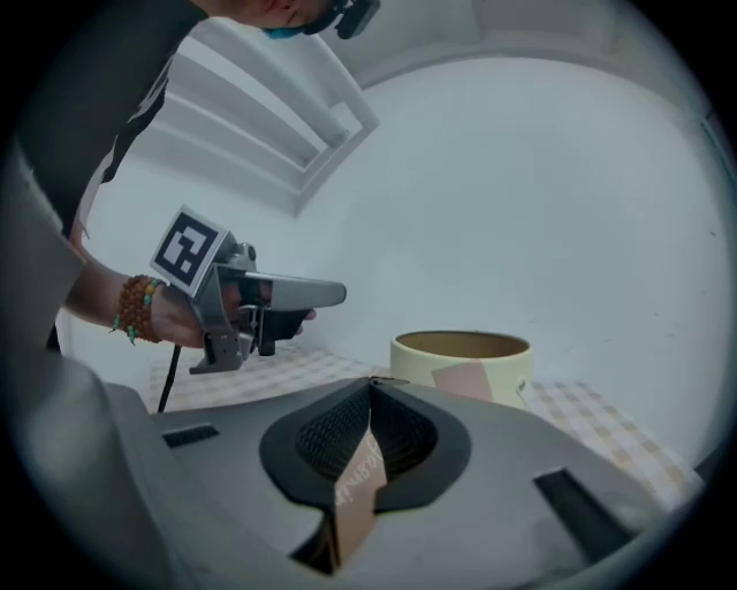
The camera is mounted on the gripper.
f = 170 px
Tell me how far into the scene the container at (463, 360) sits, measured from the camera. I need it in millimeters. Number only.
123
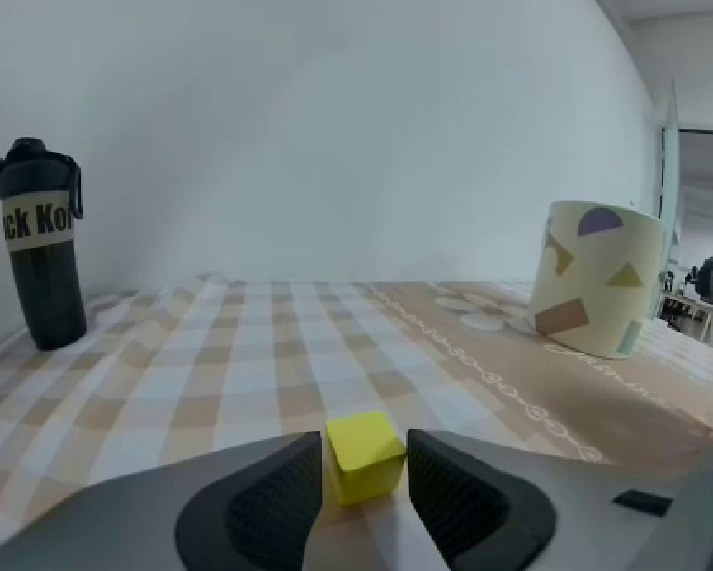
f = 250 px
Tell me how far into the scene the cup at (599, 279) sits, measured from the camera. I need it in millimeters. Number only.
221
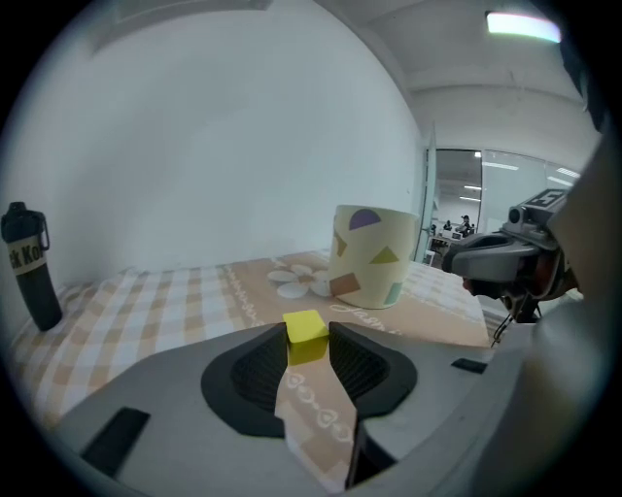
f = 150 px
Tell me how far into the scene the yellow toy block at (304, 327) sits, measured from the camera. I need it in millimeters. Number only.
115
